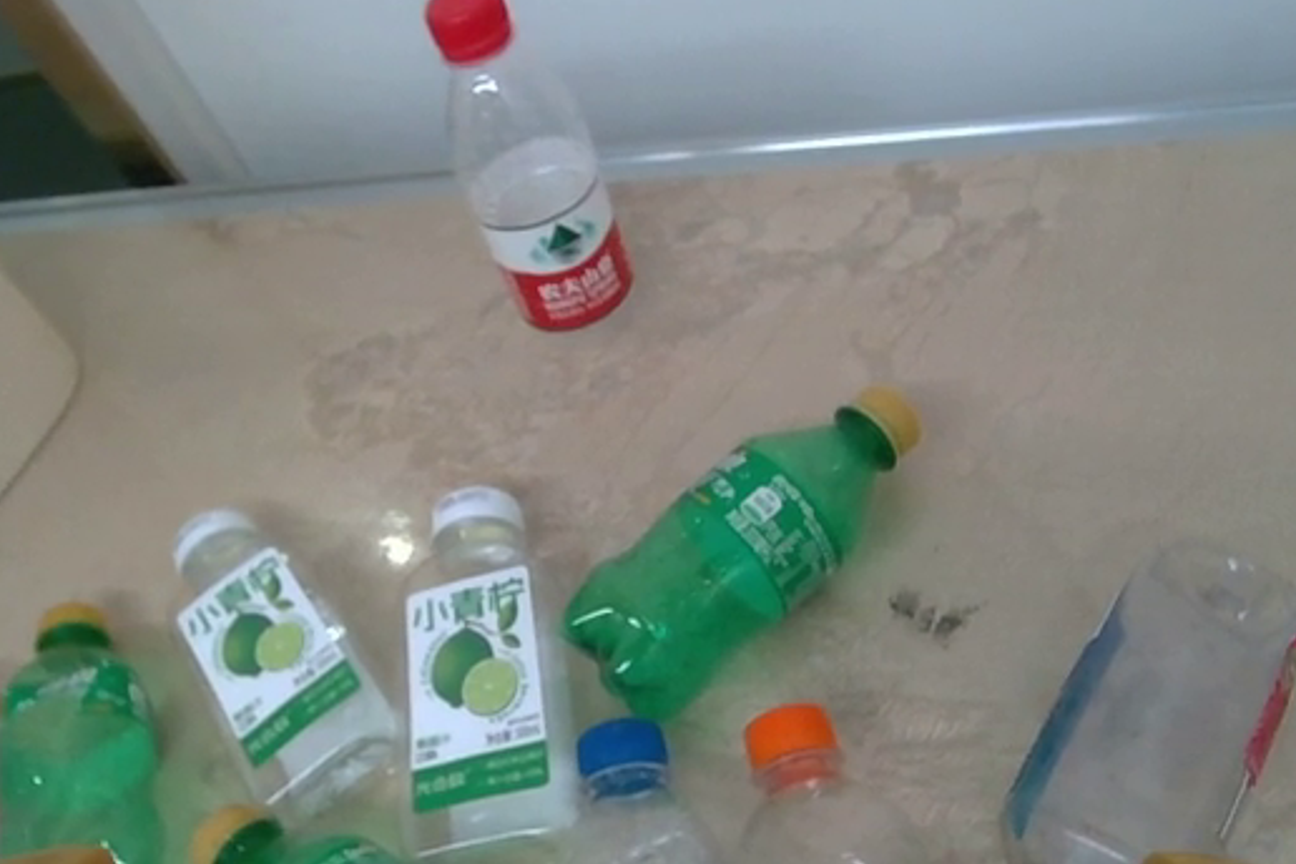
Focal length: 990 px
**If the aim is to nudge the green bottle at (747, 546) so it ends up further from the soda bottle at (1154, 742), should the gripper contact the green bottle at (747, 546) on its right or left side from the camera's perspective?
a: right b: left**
a

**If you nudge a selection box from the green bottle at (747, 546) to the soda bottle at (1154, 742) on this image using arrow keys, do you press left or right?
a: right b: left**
a

